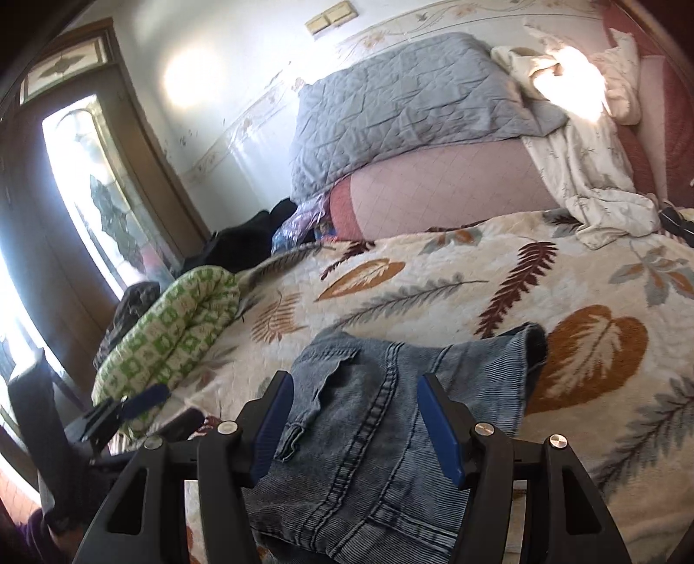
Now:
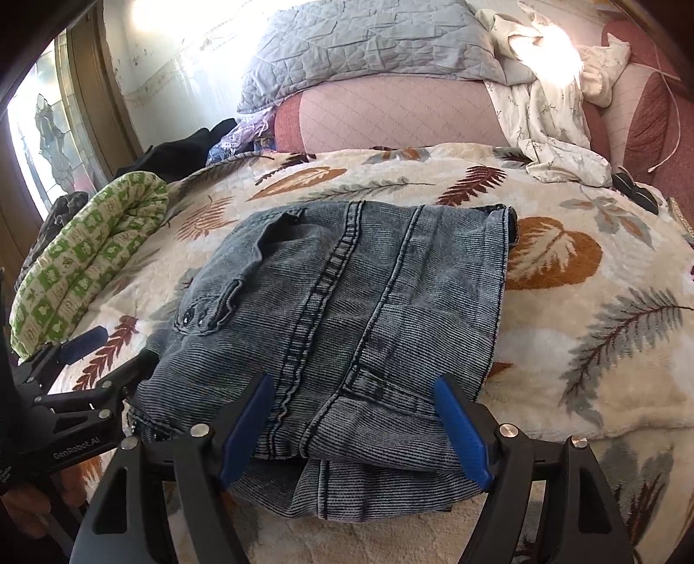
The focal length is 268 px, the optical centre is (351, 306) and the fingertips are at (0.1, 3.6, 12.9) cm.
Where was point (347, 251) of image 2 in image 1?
[386, 399]
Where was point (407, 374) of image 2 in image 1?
[418, 507]
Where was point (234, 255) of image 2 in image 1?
[300, 391]
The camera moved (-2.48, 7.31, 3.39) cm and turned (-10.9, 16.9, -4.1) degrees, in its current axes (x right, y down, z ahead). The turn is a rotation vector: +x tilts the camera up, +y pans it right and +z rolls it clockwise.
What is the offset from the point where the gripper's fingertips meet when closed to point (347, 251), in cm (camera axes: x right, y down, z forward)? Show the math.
Match in image 1: (386, 399)
Lens distortion: too large to triangulate
Depth by eye: about 15.5 cm
Right of the camera = (x - centre x) * depth / focal length = (347 - 351) * 15.5 / 268 = -0.2 cm
Down from the camera = (y - centre y) * depth / focal length = (251 - 306) * 15.5 / 268 = -3.2 cm
From the fingertips = (right, down, depth) - fingertips = (-0.2, -3.2, 15.5) - (0.1, 3.6, 12.9) = (-0.3, -6.8, 2.6) cm
If I closed now, would that point be between the fingertips? no
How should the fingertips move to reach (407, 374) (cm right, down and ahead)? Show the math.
Match in image 1: (418, 507)
Lens distortion: too large to triangulate
Depth by eye: about 11.1 cm
Right of the camera = (x - centre x) * depth / focal length = (407 - 351) * 11.1 / 268 = 2.3 cm
Down from the camera = (y - centre y) * depth / focal length = (374 - 306) * 11.1 / 268 = 2.8 cm
From the fingertips = (right, down, depth) - fingertips = (2.3, 2.8, 11.1) - (0.1, 3.6, 12.9) = (2.2, -0.8, -1.8) cm
If I closed now, would that point be between the fingertips? maybe
